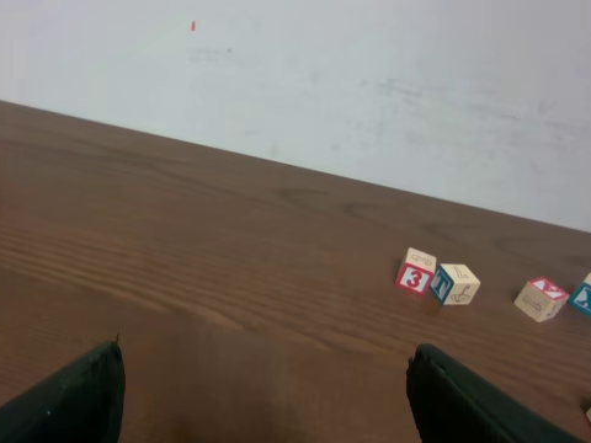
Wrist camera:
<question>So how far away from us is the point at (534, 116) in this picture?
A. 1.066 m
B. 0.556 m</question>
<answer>B.</answer>
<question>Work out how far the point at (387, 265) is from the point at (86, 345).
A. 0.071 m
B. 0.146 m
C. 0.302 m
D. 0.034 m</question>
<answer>C.</answer>
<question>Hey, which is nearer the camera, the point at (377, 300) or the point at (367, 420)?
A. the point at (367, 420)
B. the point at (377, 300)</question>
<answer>A.</answer>
